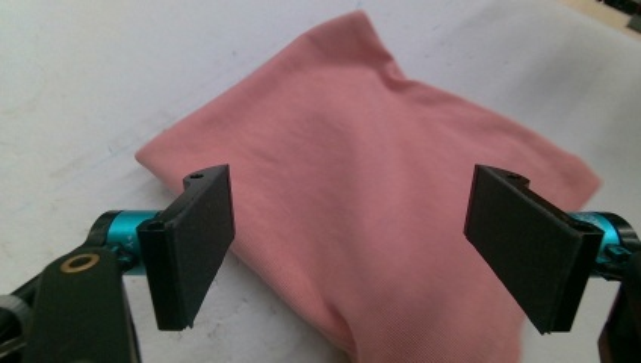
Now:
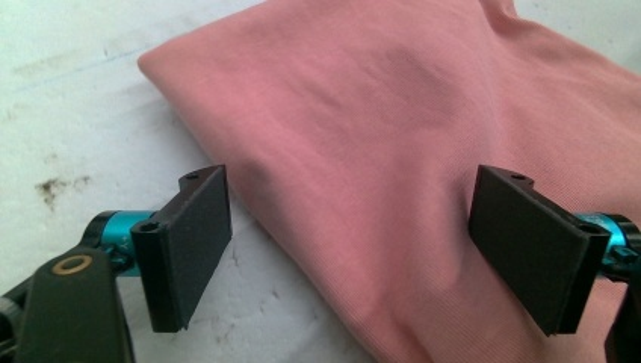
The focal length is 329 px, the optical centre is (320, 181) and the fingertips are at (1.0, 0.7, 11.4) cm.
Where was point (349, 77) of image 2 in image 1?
[283, 140]
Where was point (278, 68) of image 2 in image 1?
[232, 143]
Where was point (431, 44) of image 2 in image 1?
[336, 108]
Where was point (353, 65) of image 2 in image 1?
[284, 131]
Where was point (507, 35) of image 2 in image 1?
[397, 91]
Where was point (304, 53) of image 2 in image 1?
[249, 129]
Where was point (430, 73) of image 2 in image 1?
[336, 127]
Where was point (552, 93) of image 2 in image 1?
[429, 127]
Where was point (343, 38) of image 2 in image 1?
[276, 113]
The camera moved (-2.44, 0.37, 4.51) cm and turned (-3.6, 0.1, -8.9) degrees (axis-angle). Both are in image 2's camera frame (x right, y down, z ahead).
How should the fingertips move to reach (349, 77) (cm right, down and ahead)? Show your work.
Match in image 1: (283, 140)
Lens distortion: small
Without the rotation = (283, 140) rotated by (3.6, -0.1, 8.9) degrees = (291, 114)
Disparity in x = 291 - 349 = -58 px
Pixels from centre = 291 - 320 = -29 px
Depth = (focal length * move right - pixels from centre * move ahead) / disparity = (329 * (-2.44) - (-29) * 4.51) / (-58) = (-802.76 - (-130.79)) / (-58) = -671.97 / (-58) = 11.6 cm
Right of the camera = (x - centre x) * depth / focal length = (349 - 320) * 11.6 / 329 = 1.0 cm
Down from the camera = (y - centre y) * depth / focal length = (77 - 181) * 11.6 / 329 = -3.7 cm
From the fingertips = (right, down, depth) - fingertips = (1.0, -3.7, 11.6) - (1.0, 0.7, 11.4) = (0.0, -4.4, 0.2) cm
Would closing now pinch that exact spot? no
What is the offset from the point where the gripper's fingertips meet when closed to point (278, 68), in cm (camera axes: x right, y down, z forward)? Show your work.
Match in image 1: (232, 143)
Lens distortion: small
Without the rotation = (232, 143) rotated by (3.6, -0.1, 8.9) degrees = (239, 109)
Disparity in y = 109 - 68 = 41 px
Pixels from centre = 109 - 181 = -72 px
Depth = (focal length * move down - pixels from centre * move ahead) / disparity = (329 * 0.37 - (-72) * 4.51) / 41 = (121.73 - (-324.72)) / 41 = 446.45 / 41 = 10.9 cm
Right of the camera = (x - centre x) * depth / focal length = (278 - 320) * 10.9 / 329 = -1.4 cm
Down from the camera = (y - centre y) * depth / focal length = (68 - 181) * 10.9 / 329 = -3.7 cm
From the fingertips = (right, down, depth) - fingertips = (-1.4, -3.7, 10.9) - (1.0, 0.7, 11.4) = (-2.4, -4.4, -0.5) cm
Would closing now pinch that exact spot? no
